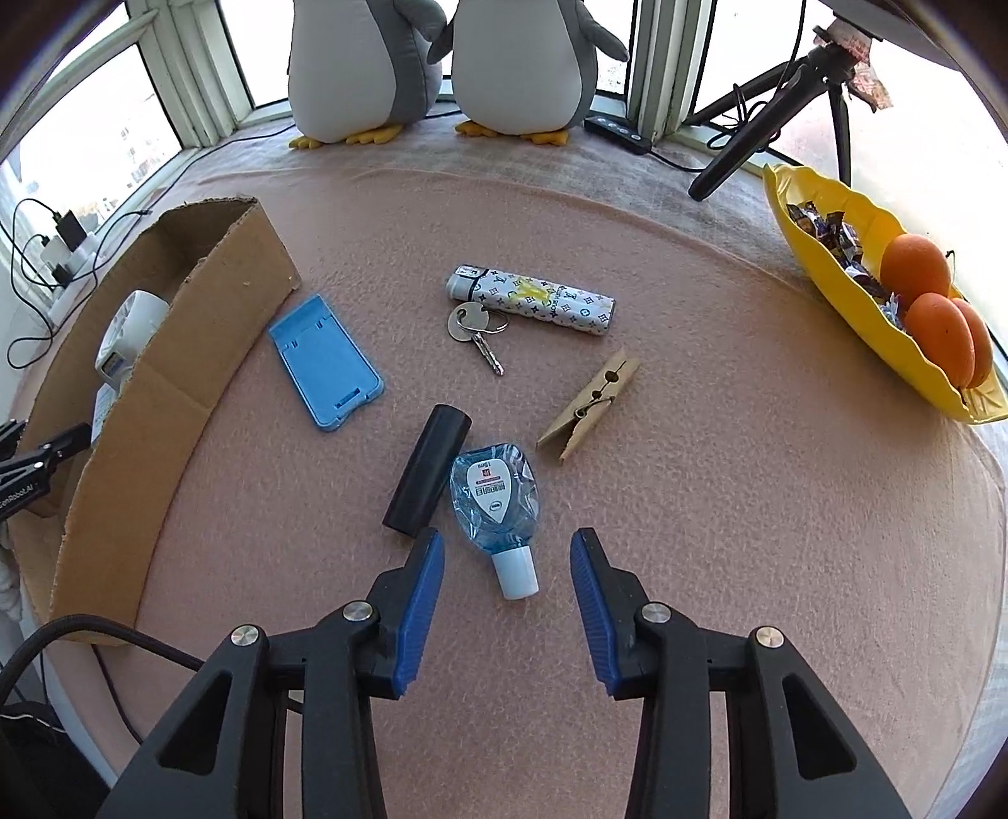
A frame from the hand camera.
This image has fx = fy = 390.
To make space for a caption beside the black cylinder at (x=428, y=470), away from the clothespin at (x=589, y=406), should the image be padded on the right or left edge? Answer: left
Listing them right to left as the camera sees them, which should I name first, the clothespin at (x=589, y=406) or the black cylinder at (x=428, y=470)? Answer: the clothespin
